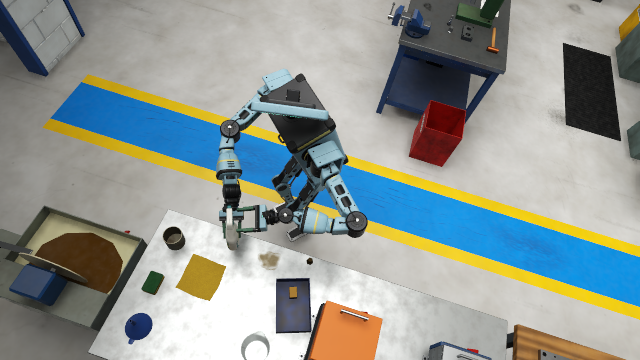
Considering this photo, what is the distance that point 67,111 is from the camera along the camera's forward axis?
10.758ft

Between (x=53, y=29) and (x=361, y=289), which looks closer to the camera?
(x=361, y=289)

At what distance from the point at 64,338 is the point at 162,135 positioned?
5.244ft

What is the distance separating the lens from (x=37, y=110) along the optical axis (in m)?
3.252

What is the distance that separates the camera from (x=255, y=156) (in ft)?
10.712

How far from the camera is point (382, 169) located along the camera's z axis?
334.1cm

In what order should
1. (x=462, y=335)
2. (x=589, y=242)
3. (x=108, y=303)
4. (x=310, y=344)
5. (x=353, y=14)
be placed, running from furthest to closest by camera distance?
(x=353, y=14), (x=589, y=242), (x=108, y=303), (x=462, y=335), (x=310, y=344)

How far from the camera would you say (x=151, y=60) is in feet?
11.996

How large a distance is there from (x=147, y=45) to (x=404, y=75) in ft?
7.960

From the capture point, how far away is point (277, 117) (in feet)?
6.144

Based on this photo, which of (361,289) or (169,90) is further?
(169,90)

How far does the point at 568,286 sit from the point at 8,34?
15.456 feet

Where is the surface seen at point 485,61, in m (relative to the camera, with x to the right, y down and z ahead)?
(1.205, -0.863, 2.888)

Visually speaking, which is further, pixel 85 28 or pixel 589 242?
pixel 85 28

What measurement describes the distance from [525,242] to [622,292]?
778 mm

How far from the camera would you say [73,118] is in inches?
128.02

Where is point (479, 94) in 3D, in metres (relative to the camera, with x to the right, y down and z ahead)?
(1.258, -0.675, 3.129)

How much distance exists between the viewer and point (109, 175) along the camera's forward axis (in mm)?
3035

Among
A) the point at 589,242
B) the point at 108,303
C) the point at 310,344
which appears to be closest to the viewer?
the point at 310,344

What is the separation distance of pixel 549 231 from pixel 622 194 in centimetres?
89.3

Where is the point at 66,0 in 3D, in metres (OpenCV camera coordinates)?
(-2.164, -1.532, 3.385)

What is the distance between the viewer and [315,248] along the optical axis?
9.605 feet

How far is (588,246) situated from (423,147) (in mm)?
1536
